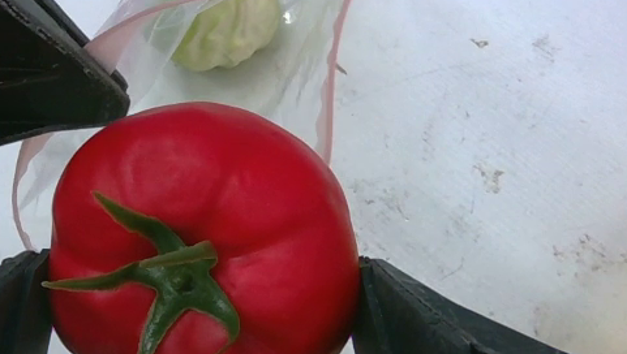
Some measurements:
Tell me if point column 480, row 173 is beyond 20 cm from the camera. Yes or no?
yes
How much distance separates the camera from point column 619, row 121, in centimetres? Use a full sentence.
The camera is separated from point column 619, row 121 by 37.4 cm.
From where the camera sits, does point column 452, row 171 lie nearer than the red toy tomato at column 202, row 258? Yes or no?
no
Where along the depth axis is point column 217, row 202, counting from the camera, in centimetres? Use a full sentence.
The camera sees point column 217, row 202 at a depth of 11.7 cm.
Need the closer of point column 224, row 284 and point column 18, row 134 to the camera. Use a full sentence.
When point column 224, row 284 and point column 18, row 134 are compared by distance to the camera, the closer is point column 224, row 284.
